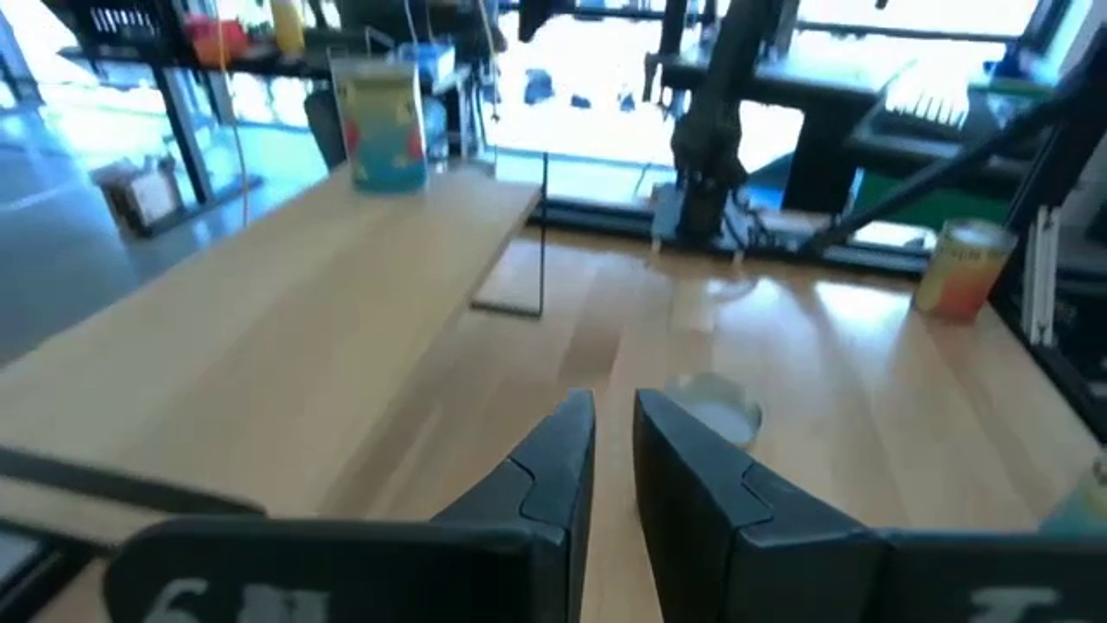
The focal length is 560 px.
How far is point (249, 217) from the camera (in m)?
2.751
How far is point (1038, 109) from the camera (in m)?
0.576
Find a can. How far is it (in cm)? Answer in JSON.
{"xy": [974, 248], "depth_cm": 57.9}
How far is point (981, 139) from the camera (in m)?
0.614
